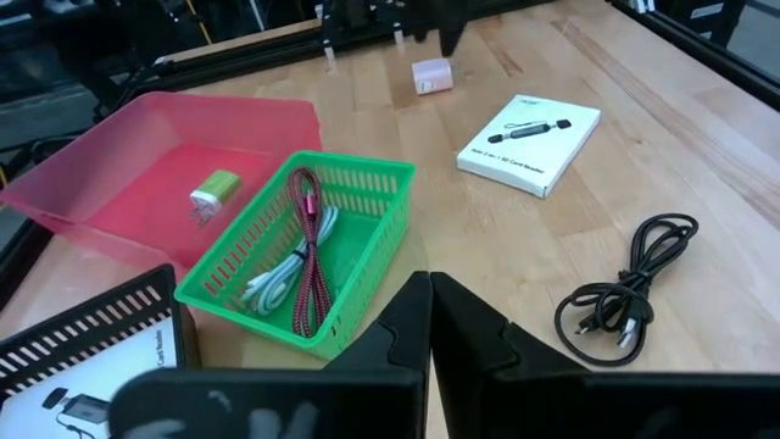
Comparing the green basket seen at (367,183) with the small pink cube seen at (432,72), is it an error to call the green basket seen at (367,183) the smaller one?
Answer: Yes
Would the small pink cube seen at (432,72) fit inside a box that only just holds the green basket seen at (367,183)?
Answer: Yes
